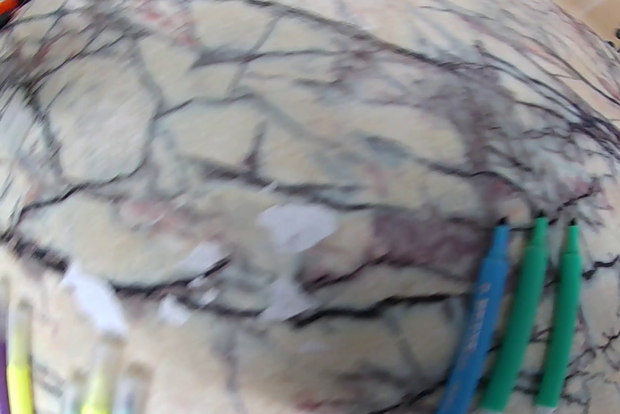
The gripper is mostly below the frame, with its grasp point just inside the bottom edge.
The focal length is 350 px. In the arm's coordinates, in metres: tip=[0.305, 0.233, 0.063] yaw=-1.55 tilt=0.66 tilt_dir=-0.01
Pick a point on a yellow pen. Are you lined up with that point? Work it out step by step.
Yellow pen: pixel (101, 379)
Where the gripper would land if lowered vertically: (298, 369)
Gap right in the picture ≈ -0.102 m
Gap up in the picture ≈ -0.013 m
Picture right, in the arm's axes = (cos(yaw), sin(yaw)) = (cos(-1.55), sin(-1.55)) = (0.021, -1.000)
Picture up, in the arm's axes = (-sin(yaw), cos(yaw)) = (1.000, 0.021)
Move = gap right × picture right + gap up × picture up = -0.102 × (0.021, -1.000) + (-0.013) × (1.000, 0.021) = (-0.015, 0.102) m
Target = tip + move = (0.305, 0.233) + (-0.015, 0.102) = (0.290, 0.335) m
Length of the move = √((-0.015)² + 0.102²) = 0.103 m
Lined up (within 0.02 m)? 0.103 ≥ 0.02, so no
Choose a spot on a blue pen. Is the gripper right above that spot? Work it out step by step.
Blue pen: pixel (488, 293)
Where the gripper would land if lowered vertically: (298, 369)
Gap right in the picture ≈ 0.094 m
Gap up in the picture ≈ 0.032 m
Picture right, in the arm's axes = (cos(yaw), sin(yaw)) = (cos(-1.55), sin(-1.55)) = (0.021, -1.000)
Picture up, in the arm's axes = (-sin(yaw), cos(yaw)) = (1.000, 0.021)
Move = gap right × picture right + gap up × picture up = 0.094 × (0.021, -1.000) + 0.032 × (1.000, 0.021) = (0.034, -0.093) m
Target = tip + move = (0.305, 0.233) + (0.034, -0.093) = (0.339, 0.140) m
Length of the move = √(0.034² + (-0.093)²) = 0.099 m
Lined up (within 0.02 m)? 0.099 ≥ 0.02, so no
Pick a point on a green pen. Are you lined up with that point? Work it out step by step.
Green pen: pixel (566, 308)
Where the gripper would land if lowered vertically: (298, 369)
Gap right in the picture ≈ 0.156 m
Gap up in the picture ≈ 0.019 m
Picture right, in the arm's axes = (cos(yaw), sin(yaw)) = (cos(-1.55), sin(-1.55)) = (0.021, -1.000)
Picture up, in the arm's axes = (-sin(yaw), cos(yaw)) = (1.000, 0.021)
Move = gap right × picture right + gap up × picture up = 0.156 × (0.021, -1.000) + 0.019 × (1.000, 0.021) = (0.022, -0.156) m
Target = tip + move = (0.305, 0.233) + (0.022, -0.156) = (0.327, 0.077) m
Length of the move = √(0.022² + (-0.156)²) = 0.158 m
Lined up (within 0.02 m)? 0.158 ≥ 0.02, so no
